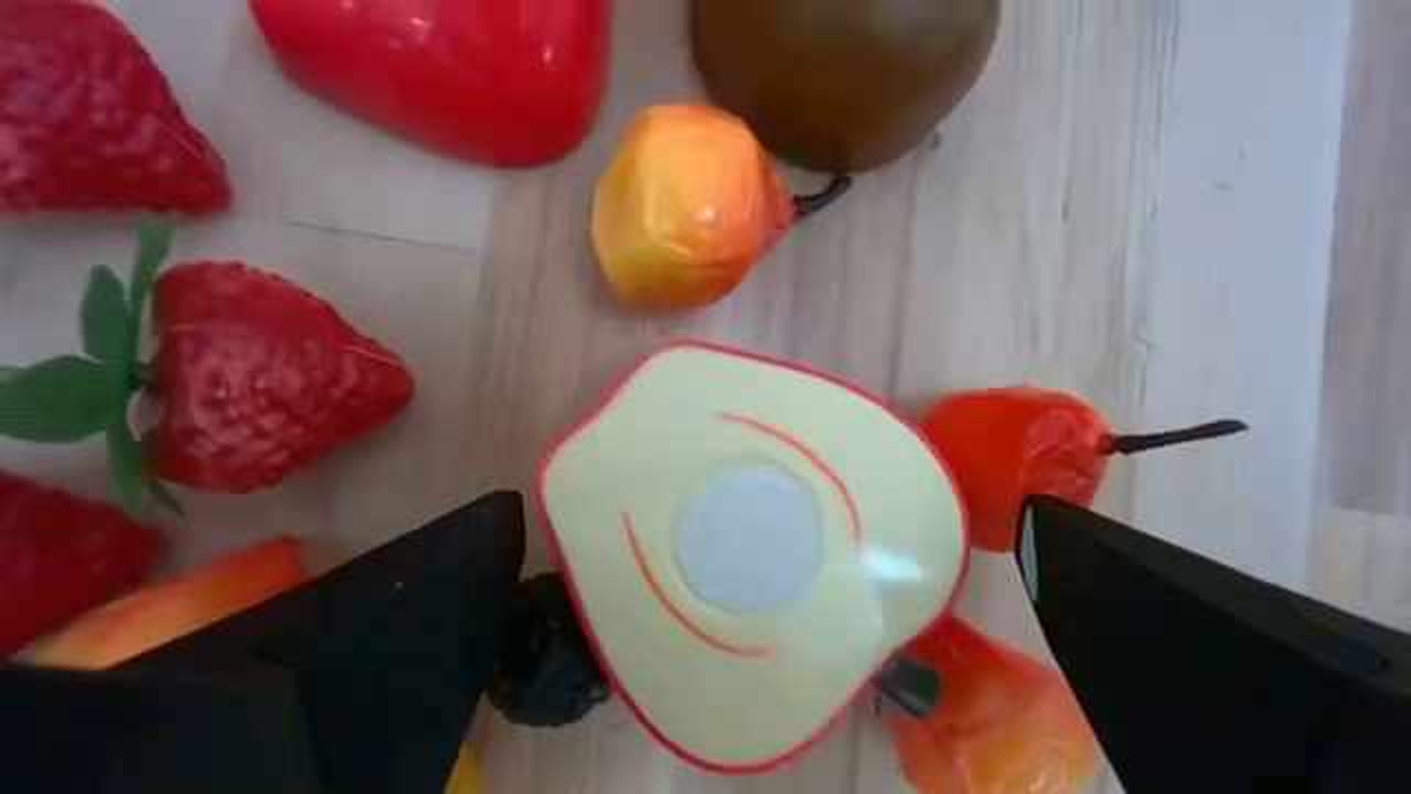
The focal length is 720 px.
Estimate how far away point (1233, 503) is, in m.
0.149
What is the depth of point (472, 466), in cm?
12.0
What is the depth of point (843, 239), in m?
0.134
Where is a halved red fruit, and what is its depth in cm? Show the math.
Pixel: (750, 550)
Edge pixels: (606, 673), (878, 401)
Apparent span = √((878 - 606)² + (673 - 401)²) = 385 px
Actual span ≈ 5.2 cm
Depth = focal length × actual span / apparent span = 720 × 5.2 / 385 = 9.7 cm
